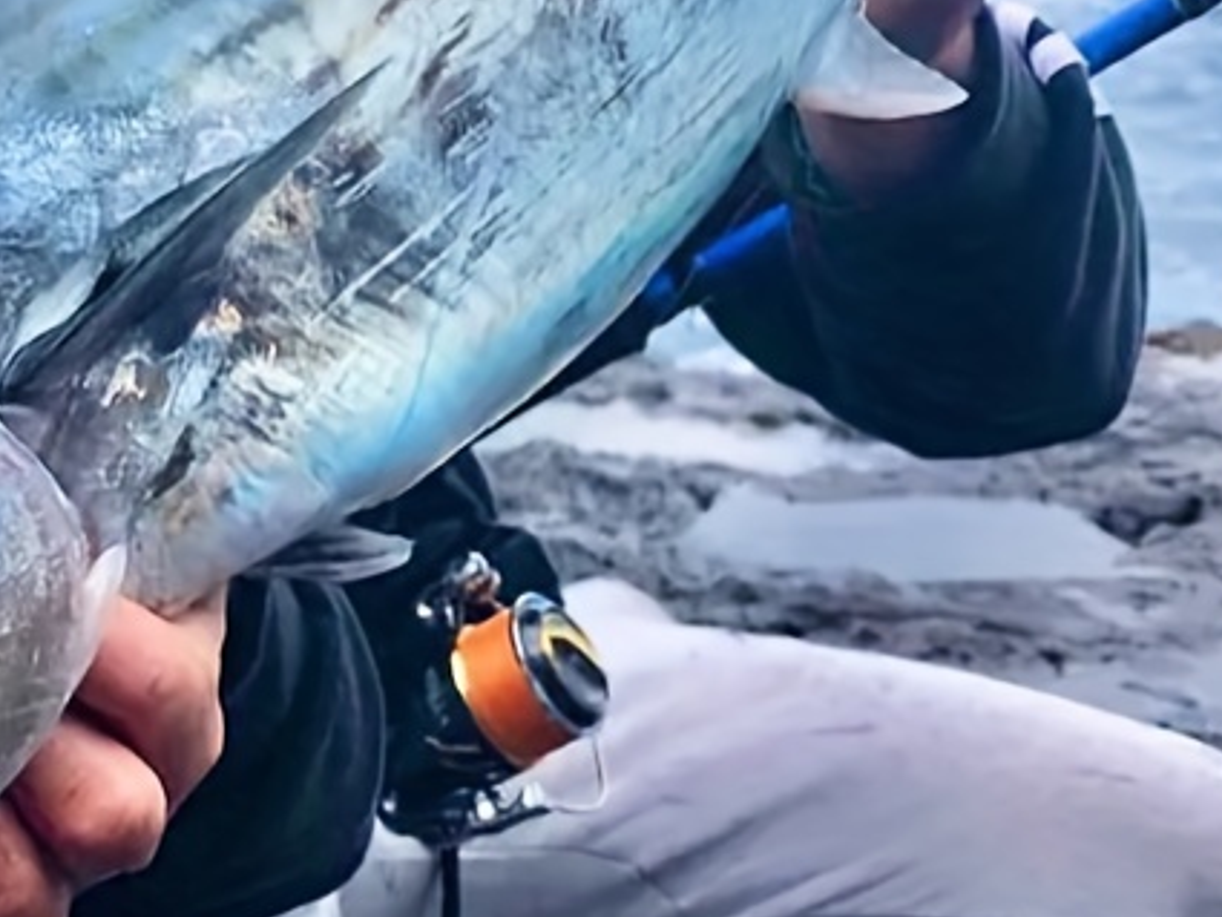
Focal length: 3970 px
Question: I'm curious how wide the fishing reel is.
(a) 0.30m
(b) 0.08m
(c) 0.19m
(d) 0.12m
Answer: (b) 0.08m

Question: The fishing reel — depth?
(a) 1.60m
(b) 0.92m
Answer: (a) 1.60m

